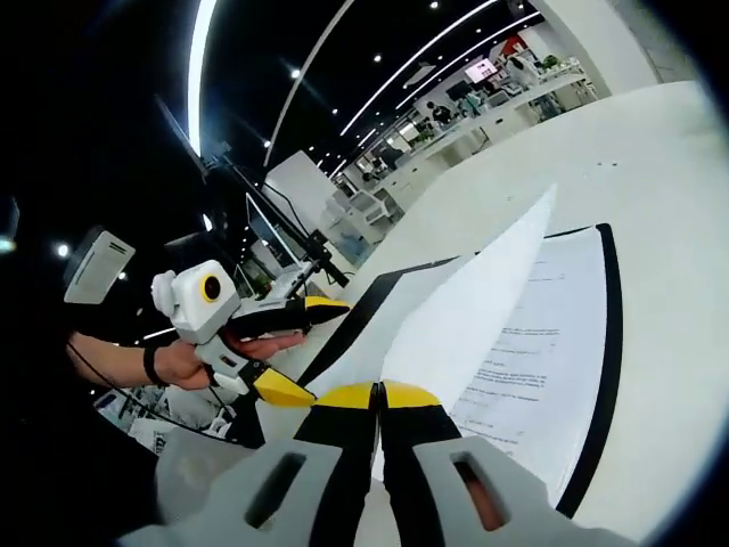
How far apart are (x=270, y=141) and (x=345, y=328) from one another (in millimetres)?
4308

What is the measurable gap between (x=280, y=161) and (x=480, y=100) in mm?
4683

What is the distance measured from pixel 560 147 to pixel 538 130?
0.30 meters

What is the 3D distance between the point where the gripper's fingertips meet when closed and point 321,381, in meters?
0.29

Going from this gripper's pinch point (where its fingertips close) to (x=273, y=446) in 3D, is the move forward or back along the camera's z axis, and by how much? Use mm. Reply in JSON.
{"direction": "back", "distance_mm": 72}

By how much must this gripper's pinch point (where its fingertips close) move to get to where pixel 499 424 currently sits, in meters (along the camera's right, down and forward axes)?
(0.086, 0.043, 0.007)

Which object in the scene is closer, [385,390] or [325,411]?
[325,411]

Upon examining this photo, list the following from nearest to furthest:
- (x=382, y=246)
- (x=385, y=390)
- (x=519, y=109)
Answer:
(x=385, y=390) → (x=382, y=246) → (x=519, y=109)

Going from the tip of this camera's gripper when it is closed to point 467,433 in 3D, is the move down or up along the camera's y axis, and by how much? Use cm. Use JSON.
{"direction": "down", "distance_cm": 5.6}

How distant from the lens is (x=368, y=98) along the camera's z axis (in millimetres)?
4335

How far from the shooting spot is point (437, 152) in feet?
8.29

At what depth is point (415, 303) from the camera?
0.36 meters

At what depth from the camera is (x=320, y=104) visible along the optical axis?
3.65 metres

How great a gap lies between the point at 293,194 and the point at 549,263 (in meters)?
4.70

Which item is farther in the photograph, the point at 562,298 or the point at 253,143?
the point at 253,143

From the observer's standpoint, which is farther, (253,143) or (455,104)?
(455,104)

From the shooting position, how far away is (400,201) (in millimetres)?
2948

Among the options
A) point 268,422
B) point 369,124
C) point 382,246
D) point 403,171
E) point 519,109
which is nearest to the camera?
point 268,422

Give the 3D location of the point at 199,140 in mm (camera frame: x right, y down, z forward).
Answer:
(-1760, -1394, 1647)

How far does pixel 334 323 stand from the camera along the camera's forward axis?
1.809 feet

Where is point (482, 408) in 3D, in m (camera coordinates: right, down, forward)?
(0.085, 0.102, 0.155)

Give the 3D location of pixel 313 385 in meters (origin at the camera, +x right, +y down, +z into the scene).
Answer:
(-0.104, 0.184, 0.376)

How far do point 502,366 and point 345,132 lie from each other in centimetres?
611.9

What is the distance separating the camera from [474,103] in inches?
158.23

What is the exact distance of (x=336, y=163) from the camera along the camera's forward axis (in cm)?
540.8

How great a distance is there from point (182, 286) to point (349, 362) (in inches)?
10.58

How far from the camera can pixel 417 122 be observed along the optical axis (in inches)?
189.17
